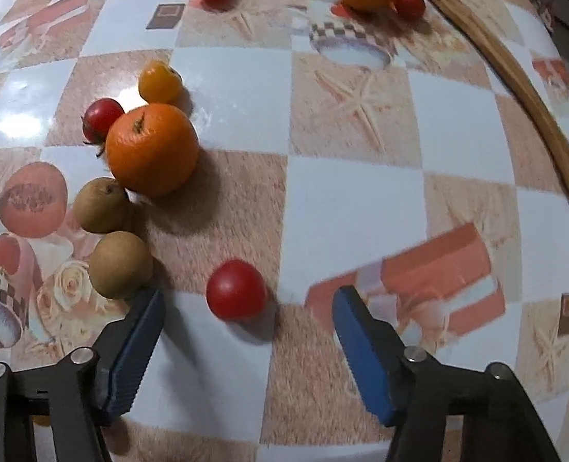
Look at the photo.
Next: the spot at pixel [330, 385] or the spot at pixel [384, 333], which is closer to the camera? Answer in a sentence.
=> The spot at pixel [330, 385] and the spot at pixel [384, 333] differ in depth, and the closer of them is the spot at pixel [384, 333].
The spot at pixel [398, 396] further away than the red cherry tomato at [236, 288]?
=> No
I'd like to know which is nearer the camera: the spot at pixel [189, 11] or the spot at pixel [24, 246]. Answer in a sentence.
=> Measured from the camera, the closer of the spot at pixel [189, 11] and the spot at pixel [24, 246] is the spot at pixel [24, 246].
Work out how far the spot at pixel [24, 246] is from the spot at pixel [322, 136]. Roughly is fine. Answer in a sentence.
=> The vector from the spot at pixel [24, 246] to the spot at pixel [322, 136] has a length of 6 inches.
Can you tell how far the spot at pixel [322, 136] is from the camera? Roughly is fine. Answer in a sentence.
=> The camera sees the spot at pixel [322, 136] at a depth of 6 inches.
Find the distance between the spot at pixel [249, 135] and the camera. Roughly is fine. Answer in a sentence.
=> The picture puts the spot at pixel [249, 135] at a depth of 5 inches.
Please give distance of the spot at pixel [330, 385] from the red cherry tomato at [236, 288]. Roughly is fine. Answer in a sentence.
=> The distance separating the spot at pixel [330, 385] and the red cherry tomato at [236, 288] is roughly 2 inches.
